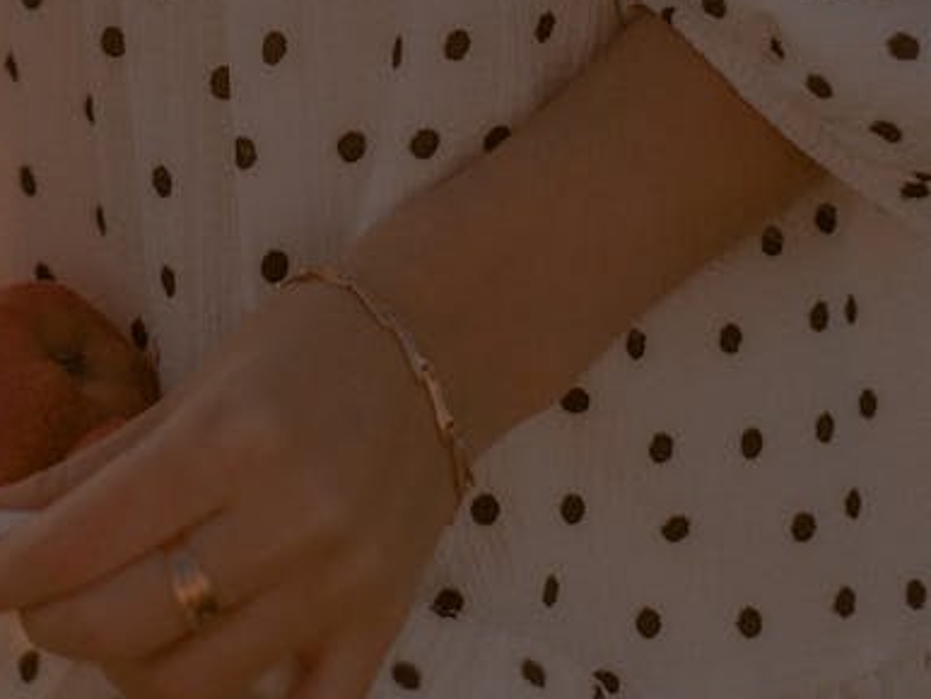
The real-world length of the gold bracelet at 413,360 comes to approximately 6.3 centimetres.
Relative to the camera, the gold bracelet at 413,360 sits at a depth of 118.0 centimetres.
